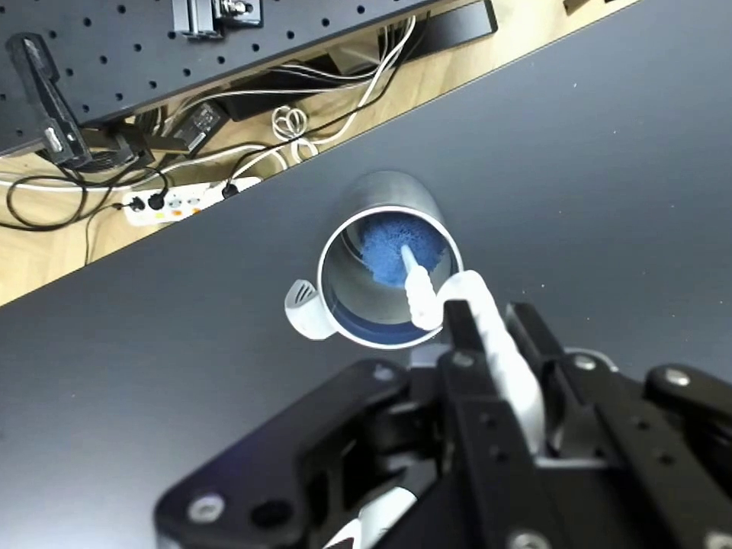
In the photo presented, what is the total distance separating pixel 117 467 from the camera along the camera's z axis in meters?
0.617

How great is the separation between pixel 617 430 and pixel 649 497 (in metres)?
0.017

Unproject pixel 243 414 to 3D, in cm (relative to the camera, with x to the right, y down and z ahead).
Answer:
(-12.9, 14.8, 59.7)

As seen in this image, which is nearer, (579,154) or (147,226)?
(579,154)

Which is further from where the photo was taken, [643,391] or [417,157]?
[417,157]

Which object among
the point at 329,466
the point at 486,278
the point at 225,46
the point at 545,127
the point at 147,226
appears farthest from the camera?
the point at 147,226

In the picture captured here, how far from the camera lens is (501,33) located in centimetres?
117.2

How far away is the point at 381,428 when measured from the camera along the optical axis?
116 mm

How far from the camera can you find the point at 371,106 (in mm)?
1221

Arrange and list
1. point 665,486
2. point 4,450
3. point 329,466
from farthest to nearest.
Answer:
point 4,450 > point 329,466 > point 665,486

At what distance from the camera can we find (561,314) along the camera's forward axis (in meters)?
0.559

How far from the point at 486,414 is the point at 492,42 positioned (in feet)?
4.011

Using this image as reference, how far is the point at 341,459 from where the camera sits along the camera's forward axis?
10.4cm

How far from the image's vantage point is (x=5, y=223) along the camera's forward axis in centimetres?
133.6

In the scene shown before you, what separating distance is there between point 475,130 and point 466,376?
0.434m

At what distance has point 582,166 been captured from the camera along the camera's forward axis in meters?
0.521

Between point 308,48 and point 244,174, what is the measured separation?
0.833 meters

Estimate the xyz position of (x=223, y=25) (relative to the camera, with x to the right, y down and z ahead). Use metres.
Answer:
(-0.112, -0.197, 0.449)

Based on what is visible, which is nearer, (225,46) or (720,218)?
(225,46)

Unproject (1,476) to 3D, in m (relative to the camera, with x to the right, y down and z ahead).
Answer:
(-0.395, 0.220, 0.625)

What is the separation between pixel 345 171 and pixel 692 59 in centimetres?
33.1

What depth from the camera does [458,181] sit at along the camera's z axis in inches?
20.82

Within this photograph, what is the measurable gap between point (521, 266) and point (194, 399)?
364 mm
